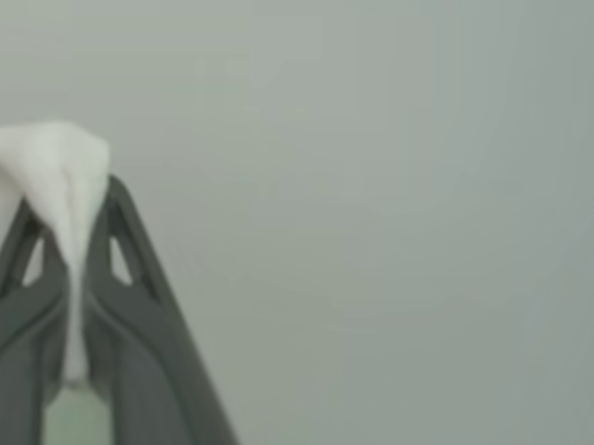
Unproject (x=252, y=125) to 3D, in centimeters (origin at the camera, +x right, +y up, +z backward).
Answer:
(-2.3, 5.2, -37.1)

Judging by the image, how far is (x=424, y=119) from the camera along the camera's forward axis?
376 millimetres

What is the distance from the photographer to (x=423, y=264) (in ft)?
1.325

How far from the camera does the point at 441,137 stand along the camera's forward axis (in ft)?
1.248

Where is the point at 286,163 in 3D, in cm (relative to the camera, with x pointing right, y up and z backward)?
(-0.6, 3.2, -38.0)

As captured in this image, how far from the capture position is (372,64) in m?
0.365

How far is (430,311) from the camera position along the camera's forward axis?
0.414 meters

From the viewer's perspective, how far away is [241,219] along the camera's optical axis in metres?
0.390

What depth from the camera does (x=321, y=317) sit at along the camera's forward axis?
414mm

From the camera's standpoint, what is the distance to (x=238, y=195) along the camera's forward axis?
1.263 ft

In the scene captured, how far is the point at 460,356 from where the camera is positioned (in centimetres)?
42.4

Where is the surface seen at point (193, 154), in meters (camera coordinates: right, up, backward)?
(-0.054, 0.037, -0.375)
